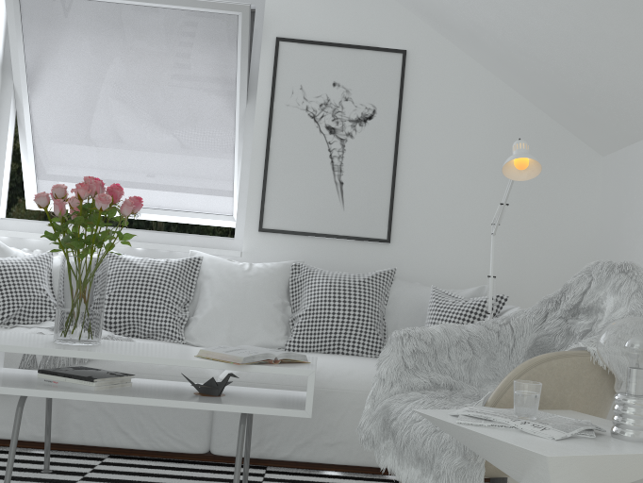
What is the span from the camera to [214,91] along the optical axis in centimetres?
476

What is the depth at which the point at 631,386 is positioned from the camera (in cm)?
184

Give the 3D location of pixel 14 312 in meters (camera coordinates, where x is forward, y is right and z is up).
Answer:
(3.83, -1.37, -0.32)

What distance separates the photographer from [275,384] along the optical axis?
3488mm

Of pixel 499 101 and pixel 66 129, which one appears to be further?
pixel 66 129

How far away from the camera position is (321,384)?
3.49 meters

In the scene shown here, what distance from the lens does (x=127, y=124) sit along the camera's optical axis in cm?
488

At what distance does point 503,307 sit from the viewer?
3845mm

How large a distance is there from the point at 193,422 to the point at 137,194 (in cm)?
199

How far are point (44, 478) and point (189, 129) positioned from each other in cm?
233

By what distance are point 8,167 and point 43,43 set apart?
716 millimetres

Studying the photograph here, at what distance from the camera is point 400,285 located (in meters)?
4.16

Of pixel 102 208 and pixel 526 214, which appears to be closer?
pixel 102 208

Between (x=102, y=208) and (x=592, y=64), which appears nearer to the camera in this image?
(x=102, y=208)

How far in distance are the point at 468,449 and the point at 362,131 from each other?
8.67ft

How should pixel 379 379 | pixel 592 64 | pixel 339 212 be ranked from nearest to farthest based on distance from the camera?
1. pixel 379 379
2. pixel 592 64
3. pixel 339 212

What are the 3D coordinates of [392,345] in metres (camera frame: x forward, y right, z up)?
(2.82, 0.24, -0.35)

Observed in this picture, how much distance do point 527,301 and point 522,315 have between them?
5.45 ft

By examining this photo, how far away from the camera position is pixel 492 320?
9.73 ft

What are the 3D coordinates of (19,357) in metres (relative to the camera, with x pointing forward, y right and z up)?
(3.47, -1.22, -0.47)

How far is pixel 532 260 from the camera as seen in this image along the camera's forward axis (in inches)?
180

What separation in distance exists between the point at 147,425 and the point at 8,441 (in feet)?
1.89

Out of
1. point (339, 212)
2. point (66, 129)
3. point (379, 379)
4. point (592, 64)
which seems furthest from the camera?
point (66, 129)
